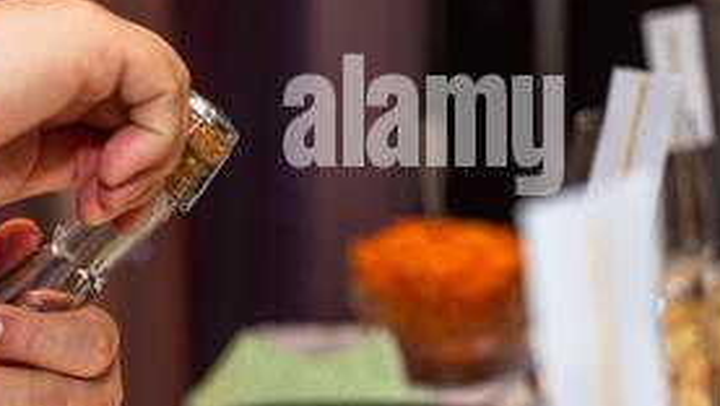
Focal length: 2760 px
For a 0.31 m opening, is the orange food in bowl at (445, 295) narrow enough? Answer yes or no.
Yes.
